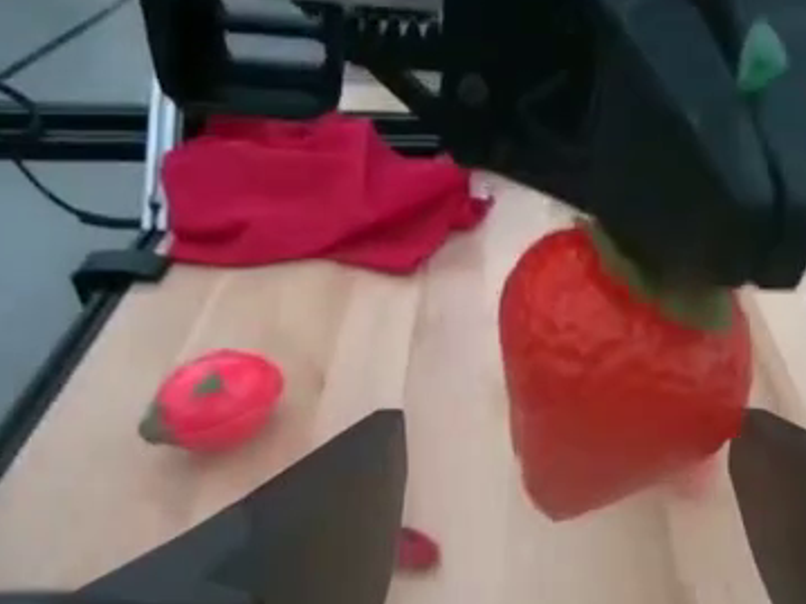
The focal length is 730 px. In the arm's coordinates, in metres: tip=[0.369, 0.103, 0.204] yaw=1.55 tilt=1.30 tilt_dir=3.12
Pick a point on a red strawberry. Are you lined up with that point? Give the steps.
Red strawberry: at (623, 367)
Spot straight below the gripper: (581, 430)
Offset right in the picture ≈ 0.004 m
Offset up in the picture ≈ -0.006 m (measured parallel to the ground, though from here the point appears above the landing spot)
Picture right, in the arm's axes = (cos(yaw), sin(yaw)) = (cos(1.55), sin(1.55)) = (0.021, 1.000)
Picture up, in the arm's axes = (-sin(yaw), cos(yaw)) = (-1.000, 0.021)
Move = offset right * picture right + offset up * picture up = 0.004 * (0.021, 1.000) + (-0.006) * (-1.000, 0.021) = (0.006, 0.004) m
New position = tip + move = (0.369, 0.103) + (0.006, 0.004) = (0.375, 0.107) m
Distance to move = sqrt(0.006^2 + 0.004^2) = 0.007 m
Lined up (within 0.02 m)? 0.007 < 0.02, so yes
